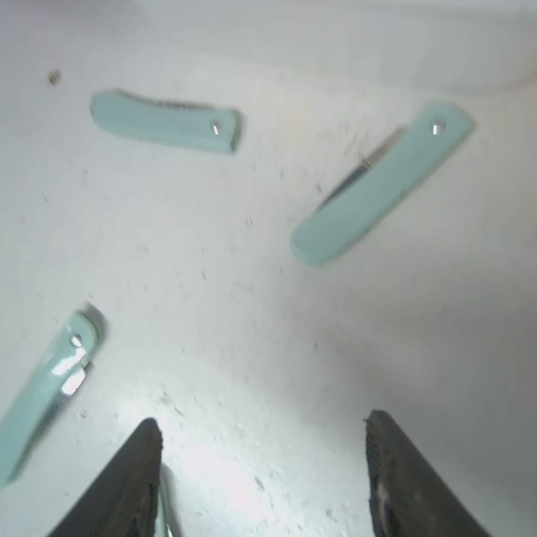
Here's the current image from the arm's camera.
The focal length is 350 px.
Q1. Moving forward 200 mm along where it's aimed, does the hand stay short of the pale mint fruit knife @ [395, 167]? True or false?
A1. false

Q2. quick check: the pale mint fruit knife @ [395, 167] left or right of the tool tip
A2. right

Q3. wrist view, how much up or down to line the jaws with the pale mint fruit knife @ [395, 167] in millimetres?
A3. up: 36 mm

